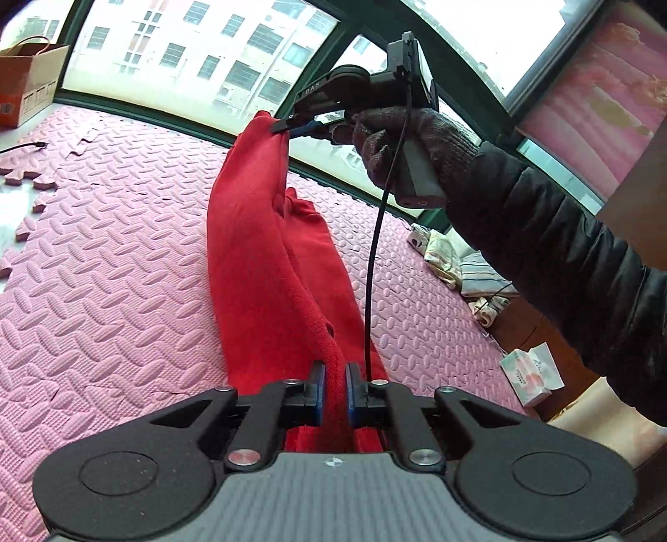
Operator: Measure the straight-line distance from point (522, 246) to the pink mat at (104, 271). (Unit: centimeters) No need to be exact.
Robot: 39 centimeters
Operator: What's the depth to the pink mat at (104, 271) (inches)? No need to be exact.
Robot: 9 inches
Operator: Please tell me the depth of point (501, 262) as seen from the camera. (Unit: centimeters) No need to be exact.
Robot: 26 centimeters
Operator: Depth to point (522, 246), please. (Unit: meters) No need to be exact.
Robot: 0.24 meters
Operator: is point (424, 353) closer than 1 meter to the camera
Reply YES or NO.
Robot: YES
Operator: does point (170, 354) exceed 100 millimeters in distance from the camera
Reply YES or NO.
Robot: YES
